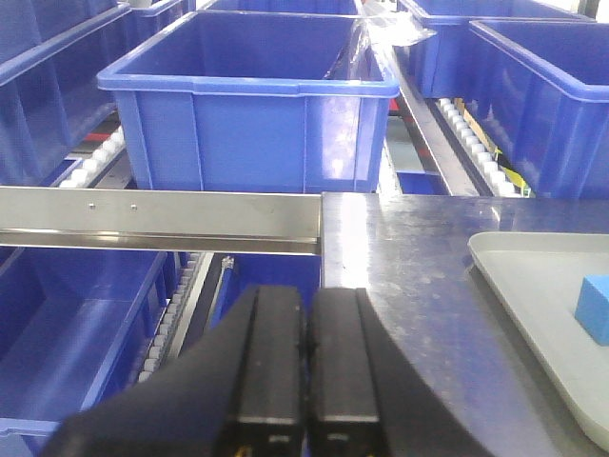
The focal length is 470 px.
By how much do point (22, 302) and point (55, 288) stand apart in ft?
0.261

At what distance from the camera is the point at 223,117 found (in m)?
0.553

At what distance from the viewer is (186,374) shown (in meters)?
0.077

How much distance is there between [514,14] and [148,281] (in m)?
1.133

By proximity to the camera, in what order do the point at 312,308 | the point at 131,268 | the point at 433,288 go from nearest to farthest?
1. the point at 312,308
2. the point at 433,288
3. the point at 131,268

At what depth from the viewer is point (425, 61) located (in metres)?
0.974

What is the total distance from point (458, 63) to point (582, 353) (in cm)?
77.1

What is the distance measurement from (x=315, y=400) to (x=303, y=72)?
925 millimetres

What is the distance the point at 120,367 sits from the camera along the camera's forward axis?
883 millimetres

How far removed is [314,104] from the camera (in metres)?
0.541

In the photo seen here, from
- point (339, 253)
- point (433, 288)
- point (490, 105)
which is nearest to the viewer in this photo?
point (433, 288)

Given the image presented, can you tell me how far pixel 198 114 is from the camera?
1.811 feet

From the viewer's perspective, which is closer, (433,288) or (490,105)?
(433,288)

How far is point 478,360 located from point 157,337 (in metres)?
0.849

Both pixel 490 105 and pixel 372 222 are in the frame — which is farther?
pixel 490 105

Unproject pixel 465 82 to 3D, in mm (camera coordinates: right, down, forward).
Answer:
(350, -256, 969)

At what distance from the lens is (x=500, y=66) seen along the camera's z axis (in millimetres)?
777

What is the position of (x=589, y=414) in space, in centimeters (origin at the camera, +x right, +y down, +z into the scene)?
(17.0, 12.0, 27.3)

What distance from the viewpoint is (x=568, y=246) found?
1.432ft

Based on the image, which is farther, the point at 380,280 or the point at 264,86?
the point at 264,86

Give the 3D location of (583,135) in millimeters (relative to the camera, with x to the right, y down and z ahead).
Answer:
(337, -84, 554)

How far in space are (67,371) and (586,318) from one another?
96.2 cm

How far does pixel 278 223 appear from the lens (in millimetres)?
605
